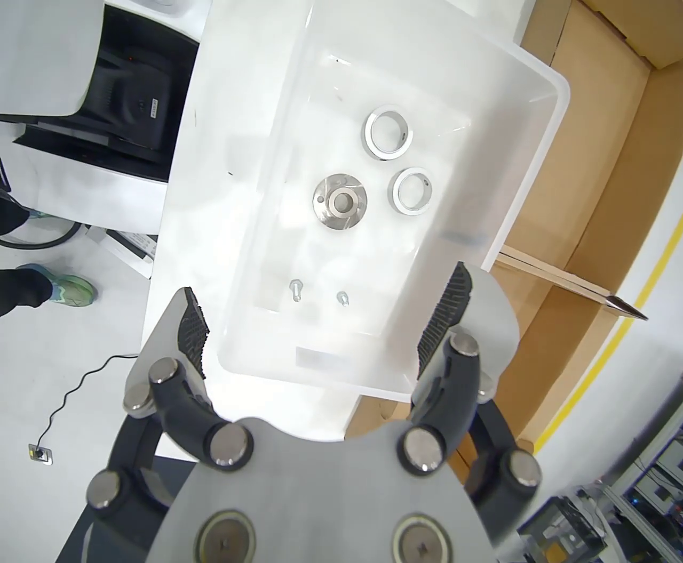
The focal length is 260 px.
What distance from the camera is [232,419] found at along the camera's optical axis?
34.2 cm

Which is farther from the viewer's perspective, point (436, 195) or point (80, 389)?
point (80, 389)

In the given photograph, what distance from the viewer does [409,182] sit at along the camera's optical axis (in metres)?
0.271

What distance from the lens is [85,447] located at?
44.59 inches

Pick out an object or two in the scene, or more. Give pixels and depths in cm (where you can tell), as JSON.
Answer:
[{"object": "round metal flange", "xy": [338, 202], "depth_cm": 25.5}, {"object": "clear plastic tray", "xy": [552, 88]}]

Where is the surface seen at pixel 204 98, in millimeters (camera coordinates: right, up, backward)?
(-111, 155, -225)

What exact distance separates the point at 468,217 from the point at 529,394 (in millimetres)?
289

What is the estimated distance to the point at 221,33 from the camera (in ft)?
0.693

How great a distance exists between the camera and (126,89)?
19.53 inches

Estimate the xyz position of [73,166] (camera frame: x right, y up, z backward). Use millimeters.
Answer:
(-529, 218, -512)

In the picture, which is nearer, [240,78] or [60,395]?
[240,78]

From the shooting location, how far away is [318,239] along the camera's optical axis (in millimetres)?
280

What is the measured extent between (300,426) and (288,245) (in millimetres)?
261

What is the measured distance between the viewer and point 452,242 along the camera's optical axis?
0.254 m

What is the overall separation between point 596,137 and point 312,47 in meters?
0.351

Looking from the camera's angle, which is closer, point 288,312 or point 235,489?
point 235,489

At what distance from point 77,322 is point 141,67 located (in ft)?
3.194

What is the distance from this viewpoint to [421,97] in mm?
246
